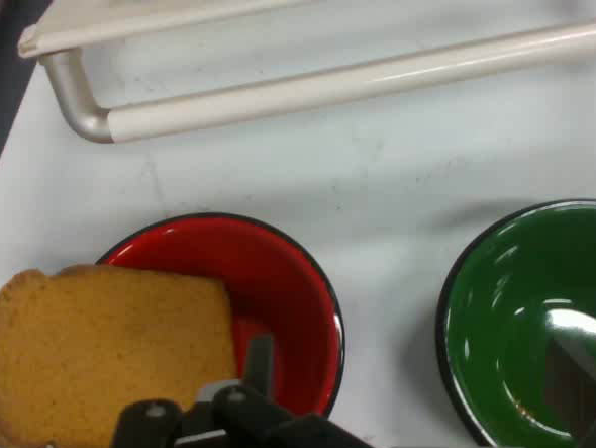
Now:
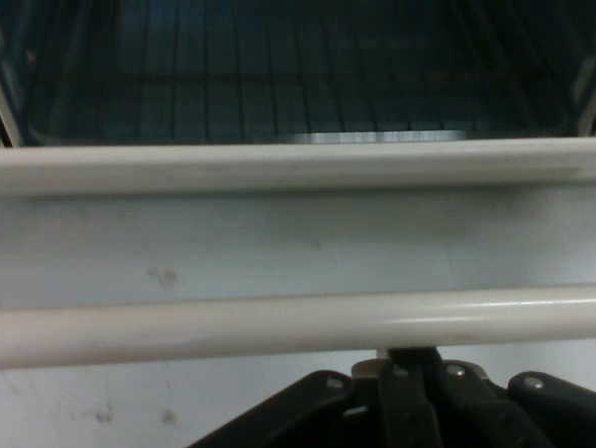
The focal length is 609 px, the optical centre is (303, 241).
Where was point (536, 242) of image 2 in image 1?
out of view
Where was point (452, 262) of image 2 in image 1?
out of view
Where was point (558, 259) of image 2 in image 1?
out of view
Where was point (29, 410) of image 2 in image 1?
[158, 95]
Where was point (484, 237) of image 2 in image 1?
out of view
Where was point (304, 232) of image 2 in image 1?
out of view
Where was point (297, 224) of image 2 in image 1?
out of view
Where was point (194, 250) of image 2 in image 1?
out of view
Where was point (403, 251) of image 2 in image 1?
out of view
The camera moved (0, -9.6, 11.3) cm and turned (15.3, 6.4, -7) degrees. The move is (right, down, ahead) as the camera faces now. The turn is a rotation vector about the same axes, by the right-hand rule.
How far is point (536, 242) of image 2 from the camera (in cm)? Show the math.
In image 1: out of view, so can't triangulate
Depth by eye ≈ 43.4 cm
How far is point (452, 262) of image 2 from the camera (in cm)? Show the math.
In image 1: out of view, so can't triangulate
Depth by eye ≈ 42.0 cm
